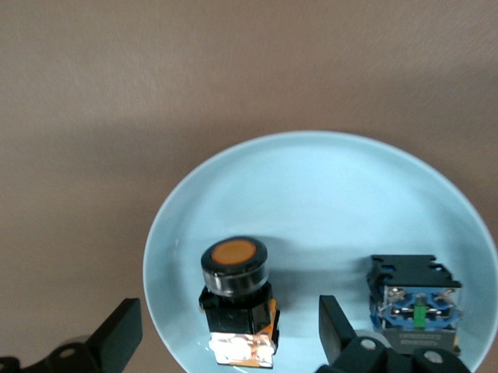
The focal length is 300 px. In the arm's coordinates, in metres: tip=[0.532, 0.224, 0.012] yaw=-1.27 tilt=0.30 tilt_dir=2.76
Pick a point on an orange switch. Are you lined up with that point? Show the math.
Orange switch: pixel (236, 306)
Where the gripper would land: (232, 303)
Offset right in the image: about 0.005 m
Offset up in the image: about 0.005 m
Image right, in the arm's axes = (cos(yaw), sin(yaw)) = (cos(-1.27), sin(-1.27)) = (0.296, -0.955)
Image up, in the arm's axes = (-sin(yaw), cos(yaw)) = (0.955, 0.296)
Move = offset right * image right + offset up * image up = 0.005 * (0.296, -0.955) + 0.005 * (0.955, 0.296) = (0.006, -0.003) m
Goal = tip + move = (0.532, 0.224) + (0.006, -0.003) = (0.538, 0.221) m
Distance to move = sqrt(0.006^2 + (-0.003)^2) = 0.007 m
Lined up (within 0.02 m)? 0.007 < 0.02, so yes
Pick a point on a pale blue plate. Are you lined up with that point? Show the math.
Pale blue plate: pixel (311, 179)
Where the gripper would land: (232, 303)
Offset right in the image: about 0.039 m
Offset up in the image: about 0.066 m
Image right, in the arm's axes = (cos(yaw), sin(yaw)) = (cos(-1.27), sin(-1.27)) = (0.296, -0.955)
Image up, in the arm's axes = (-sin(yaw), cos(yaw)) = (0.955, 0.296)
Move = offset right * image right + offset up * image up = 0.039 * (0.296, -0.955) + 0.066 * (0.955, 0.296) = (0.075, -0.018) m
Goal = tip + move = (0.532, 0.224) + (0.075, -0.018) = (0.607, 0.206) m
Distance to move = sqrt(0.075^2 + (-0.018)^2) = 0.077 m
Lined up (within 0.02 m)? 0.077 >= 0.02, so no
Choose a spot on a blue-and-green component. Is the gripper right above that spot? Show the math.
Blue-and-green component: pixel (415, 305)
Where the gripper would land: (232, 303)
Offset right in the image: about 0.089 m
Offset up in the image: about 0.014 m
Image right, in the arm's axes = (cos(yaw), sin(yaw)) = (cos(-1.27), sin(-1.27)) = (0.296, -0.955)
Image up, in the arm's axes = (-sin(yaw), cos(yaw)) = (0.955, 0.296)
Move = offset right * image right + offset up * image up = 0.089 * (0.296, -0.955) + 0.014 * (0.955, 0.296) = (0.040, -0.081) m
Goal = tip + move = (0.532, 0.224) + (0.040, -0.081) = (0.572, 0.143) m
Distance to move = sqrt(0.040^2 + (-0.081)^2) = 0.090 m
Lined up (within 0.02 m)? 0.090 >= 0.02, so no
